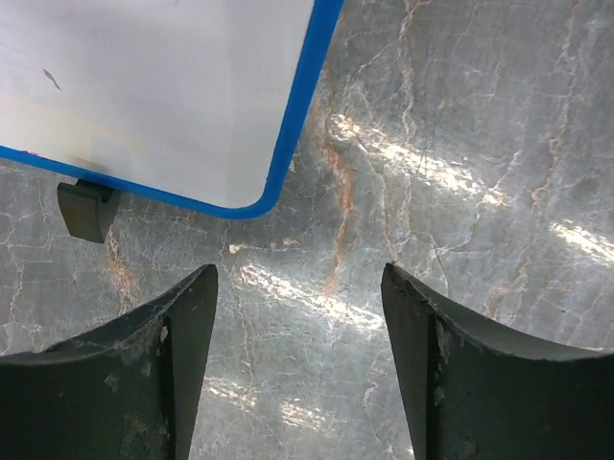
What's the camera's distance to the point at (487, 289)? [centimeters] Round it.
Approximately 19 cm.
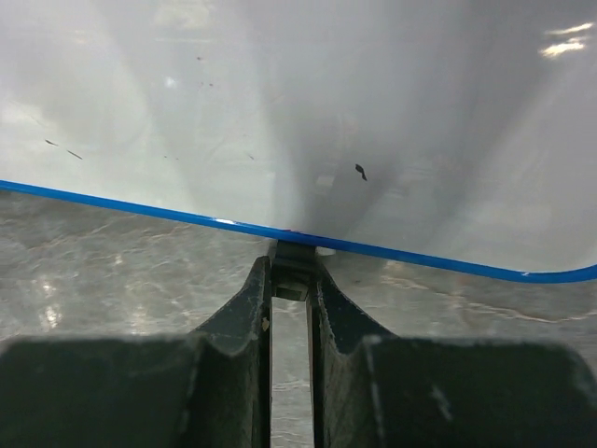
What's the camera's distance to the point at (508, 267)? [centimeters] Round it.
Approximately 14 cm.
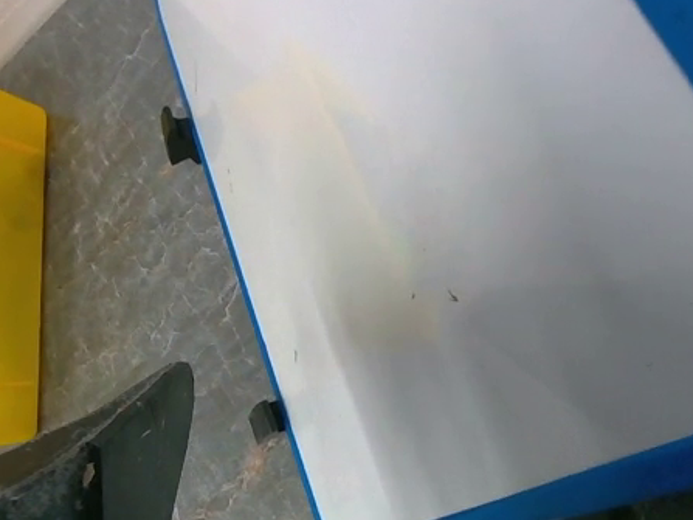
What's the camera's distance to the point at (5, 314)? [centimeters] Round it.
Approximately 37 cm.
